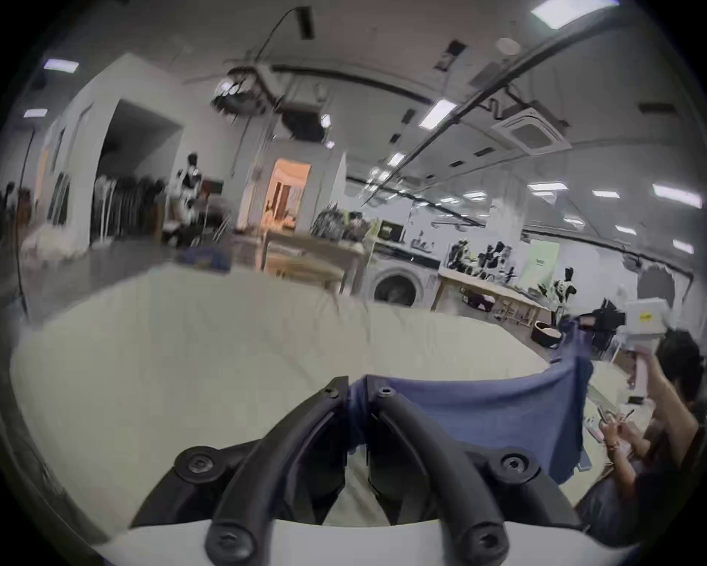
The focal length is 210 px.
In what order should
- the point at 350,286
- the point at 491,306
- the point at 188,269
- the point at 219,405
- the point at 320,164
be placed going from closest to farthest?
the point at 219,405 < the point at 188,269 < the point at 350,286 < the point at 491,306 < the point at 320,164

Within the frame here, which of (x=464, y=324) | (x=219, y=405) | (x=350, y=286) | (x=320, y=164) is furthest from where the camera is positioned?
(x=320, y=164)

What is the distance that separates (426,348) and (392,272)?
95.4cm

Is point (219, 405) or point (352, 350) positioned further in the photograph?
point (352, 350)

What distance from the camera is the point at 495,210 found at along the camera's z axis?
5.862m

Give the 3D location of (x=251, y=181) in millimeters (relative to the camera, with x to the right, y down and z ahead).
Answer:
(-2971, -2974, 5299)

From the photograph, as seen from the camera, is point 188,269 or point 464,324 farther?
point 464,324

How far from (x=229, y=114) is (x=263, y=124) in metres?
1.124

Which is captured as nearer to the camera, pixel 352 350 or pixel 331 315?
pixel 352 350

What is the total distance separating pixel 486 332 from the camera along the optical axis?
1077 mm

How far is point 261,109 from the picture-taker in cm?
413.6

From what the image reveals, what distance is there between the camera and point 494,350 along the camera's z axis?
2.801 feet

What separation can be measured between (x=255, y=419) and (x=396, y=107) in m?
8.132

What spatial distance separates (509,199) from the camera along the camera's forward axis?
5.423 meters

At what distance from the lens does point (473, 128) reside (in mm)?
5004

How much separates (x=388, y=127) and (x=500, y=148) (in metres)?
4.321

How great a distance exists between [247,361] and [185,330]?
203mm

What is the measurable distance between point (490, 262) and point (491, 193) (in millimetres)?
3831

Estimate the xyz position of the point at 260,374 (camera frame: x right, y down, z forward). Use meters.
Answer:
(-0.208, 0.202, 0.416)

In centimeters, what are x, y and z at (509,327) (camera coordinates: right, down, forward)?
(315.7, 88.6, 350.0)

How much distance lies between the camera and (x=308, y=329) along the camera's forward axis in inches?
26.04

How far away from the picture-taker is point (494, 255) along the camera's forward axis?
3.971 m

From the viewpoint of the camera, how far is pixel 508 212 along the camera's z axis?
5.541 m
